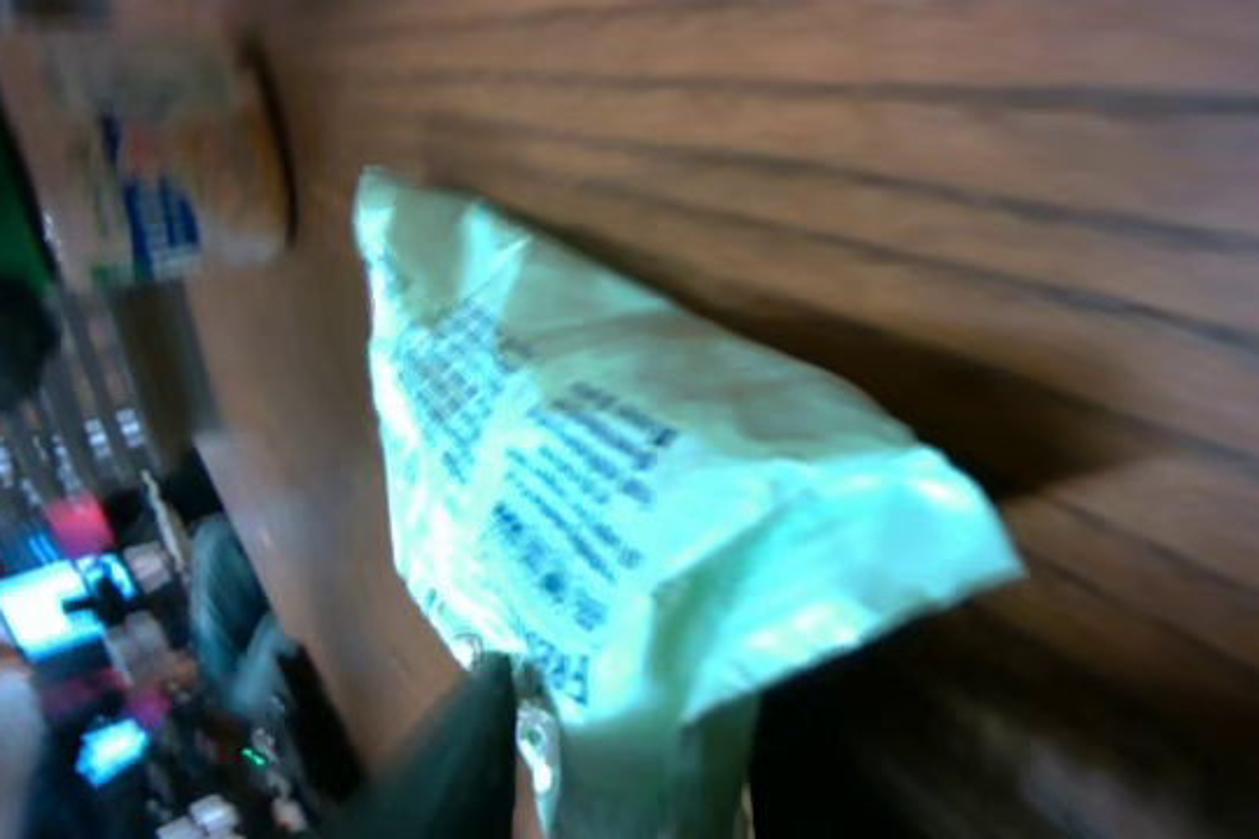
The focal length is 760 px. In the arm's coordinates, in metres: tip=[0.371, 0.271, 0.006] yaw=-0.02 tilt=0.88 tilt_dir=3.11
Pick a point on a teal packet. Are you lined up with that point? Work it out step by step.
Teal packet: pixel (681, 523)
Where the gripper would land if lowered straight down: (736, 641)
Gap right in the picture ≈ 0.014 m, ignoring height (the point only appears left of the landing spot because of the viewpoint)
Gap up in the picture ≈ 0.035 m
Picture right, in the arm's axes = (cos(yaw), sin(yaw)) = (cos(-0.02), sin(-0.02)) = (1.000, -0.020)
Picture up, in the arm's axes = (-sin(yaw), cos(yaw)) = (0.020, 1.000)
Move = gap right * picture right + gap up * picture up = 0.014 * (1.000, -0.020) + 0.035 * (0.020, 1.000) = (0.015, 0.035) m
Goal = tip + move = (0.371, 0.271) + (0.015, 0.035) = (0.386, 0.306) m
Length of the move = sqrt(0.015^2 + 0.035^2) = 0.038 m
Lined up (within 0.02 m)? 0.038 >= 0.02, so no
